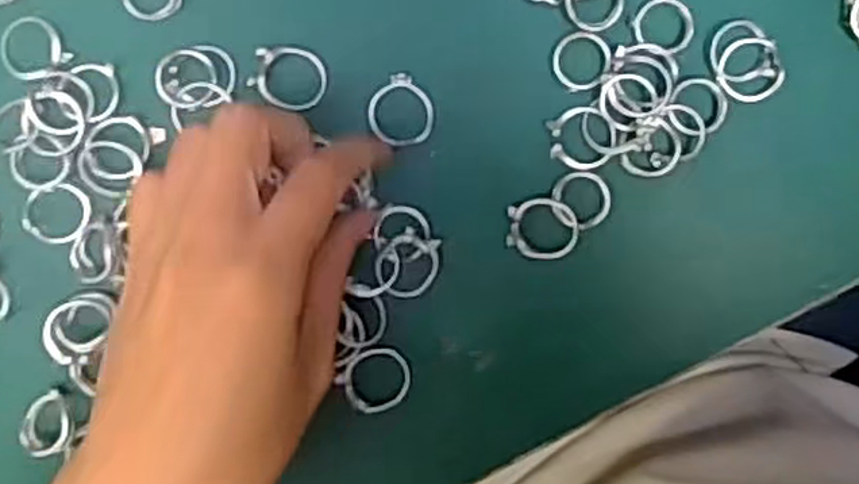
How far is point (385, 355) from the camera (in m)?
0.317
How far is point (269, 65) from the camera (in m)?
0.310
